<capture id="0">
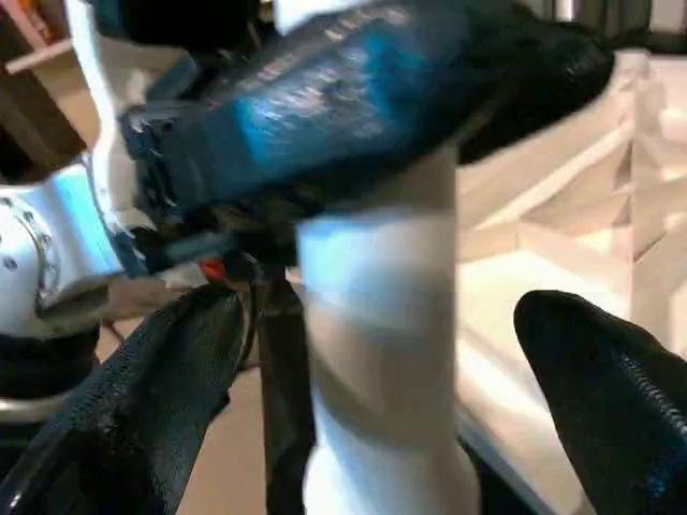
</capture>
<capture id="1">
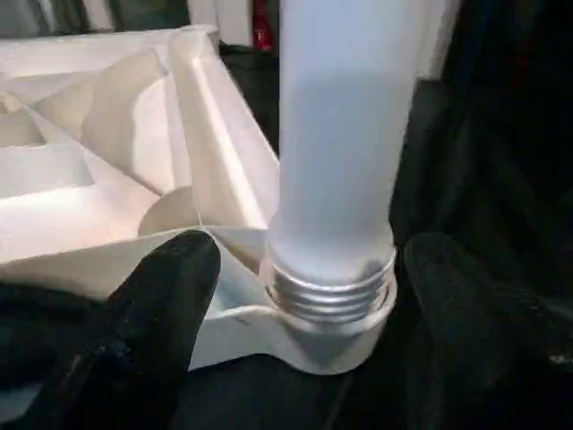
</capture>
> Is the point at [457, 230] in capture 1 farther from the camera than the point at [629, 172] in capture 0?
No.
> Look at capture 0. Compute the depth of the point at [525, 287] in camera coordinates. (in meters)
0.328 m.
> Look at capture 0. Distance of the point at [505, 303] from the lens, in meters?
0.321 m.
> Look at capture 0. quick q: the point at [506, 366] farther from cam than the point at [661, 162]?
No.
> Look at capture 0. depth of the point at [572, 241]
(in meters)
0.341 m.
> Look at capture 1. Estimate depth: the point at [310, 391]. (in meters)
0.159 m.
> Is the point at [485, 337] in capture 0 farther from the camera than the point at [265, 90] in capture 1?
No.
